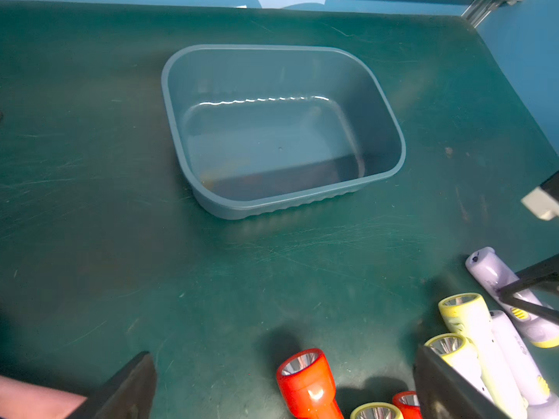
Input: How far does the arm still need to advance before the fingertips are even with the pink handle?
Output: 0.030 metres
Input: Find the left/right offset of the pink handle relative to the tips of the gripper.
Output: Left 0.172 metres
